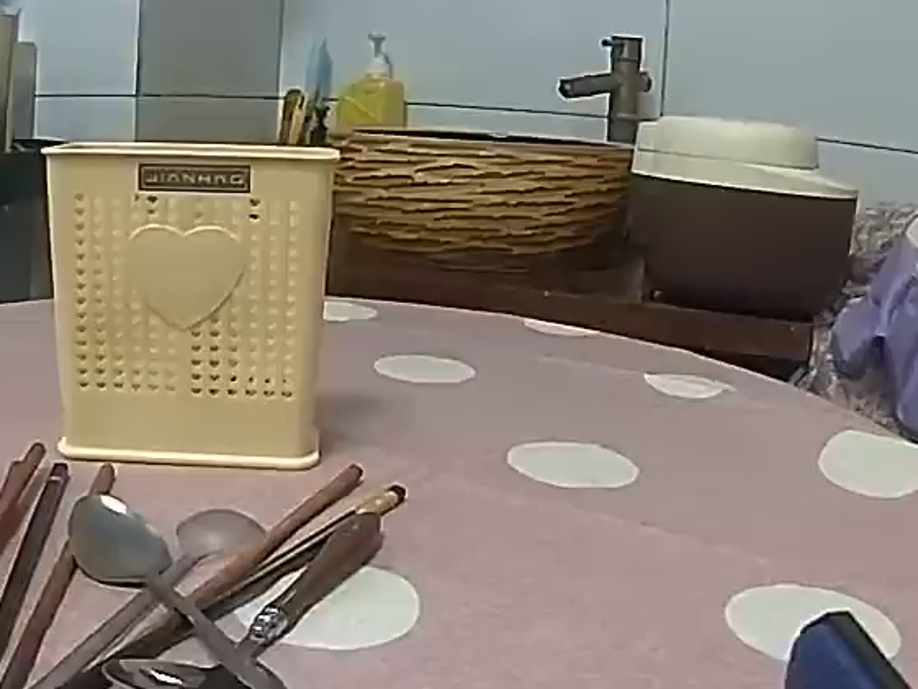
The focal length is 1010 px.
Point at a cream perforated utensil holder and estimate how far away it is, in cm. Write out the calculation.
Pixel: (185, 249)
Edge pixels: (56, 299), (322, 309)
Size in the image = √((322 − 56)² + (309 − 299)²) = 266 px
Actual size ≈ 13.2 cm
Depth = focal length × actual size / size in the image = 1010 × 13.2 / 266 = 50.1 cm
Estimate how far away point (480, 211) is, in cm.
106.8
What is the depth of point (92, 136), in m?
1.231
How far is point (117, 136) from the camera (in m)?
1.222
